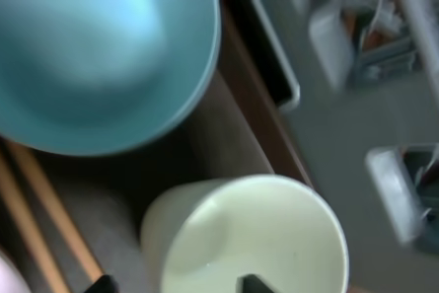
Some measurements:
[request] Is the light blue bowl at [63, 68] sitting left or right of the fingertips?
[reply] Left.
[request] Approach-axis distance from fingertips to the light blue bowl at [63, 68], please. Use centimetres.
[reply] Approximately 10.6 cm.
